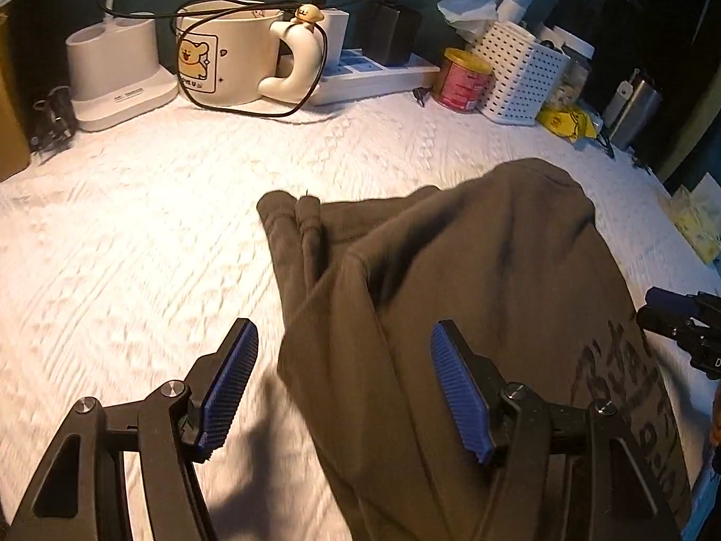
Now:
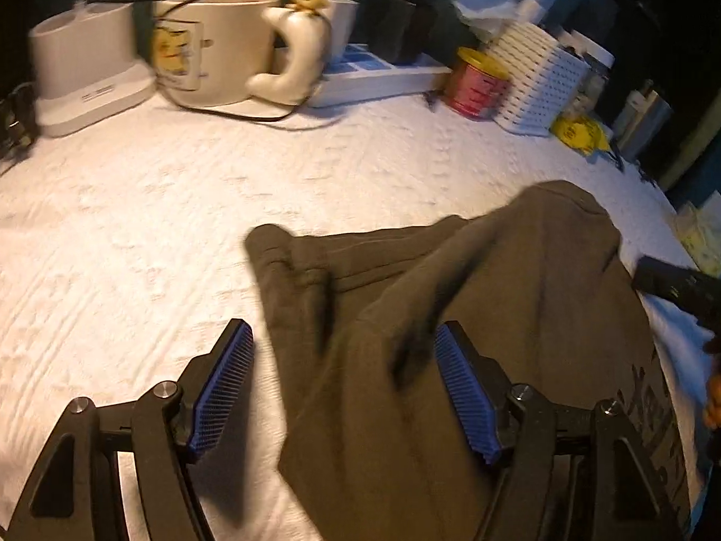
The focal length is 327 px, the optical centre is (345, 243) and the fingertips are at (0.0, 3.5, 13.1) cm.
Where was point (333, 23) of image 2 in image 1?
[328, 32]
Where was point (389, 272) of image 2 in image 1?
[372, 226]
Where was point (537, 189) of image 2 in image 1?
[508, 164]
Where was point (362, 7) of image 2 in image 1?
[353, 16]
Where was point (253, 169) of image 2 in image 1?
[264, 154]
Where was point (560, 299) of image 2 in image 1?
[528, 254]
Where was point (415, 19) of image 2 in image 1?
[400, 25]
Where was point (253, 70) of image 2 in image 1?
[263, 74]
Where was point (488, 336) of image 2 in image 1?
[454, 278]
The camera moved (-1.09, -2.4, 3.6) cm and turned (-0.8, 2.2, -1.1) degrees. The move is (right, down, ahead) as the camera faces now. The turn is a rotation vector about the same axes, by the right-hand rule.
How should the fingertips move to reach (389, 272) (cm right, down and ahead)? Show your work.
In image 1: (372, 226)
Lens distortion: small
Corrected for the turn = (372, 226) rotated by (0.8, -2.2, 1.1) degrees = (360, 222)
Disparity in y = 222 - 272 = -50 px
Pixels from centre = 222 - 243 = -21 px
Depth = (focal length * move down - pixels from centre * move ahead) / disparity = (327 * (-2.4) - (-21) * 3.6) / (-50) = (-784.8 - (-75.6)) / (-50) = -709.2 / (-50) = 14.2 cm
Right of the camera = (x - centre x) * depth / focal length = (389 - 345) * 14.2 / 327 = 1.9 cm
Down from the camera = (y - centre y) * depth / focal length = (272 - 243) * 14.2 / 327 = 1.3 cm
Offset = (right, down, depth) - fingertips = (1.9, 1.3, 14.2) - (0.0, 3.5, 13.1) = (1.9, -2.2, 1.1) cm
Between the fingers? no
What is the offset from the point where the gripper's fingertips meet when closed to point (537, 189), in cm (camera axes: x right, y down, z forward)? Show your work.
In image 1: (508, 164)
Lens distortion: too large to triangulate
Depth by eye: about 18.0 cm
Right of the camera: about 12.2 cm
Down from the camera: about -3.4 cm
Offset = (right, down, depth) - fingertips = (12.2, -3.4, 18.0) - (0.0, 3.5, 13.1) = (12.2, -6.9, 4.9) cm
Between the fingers? no
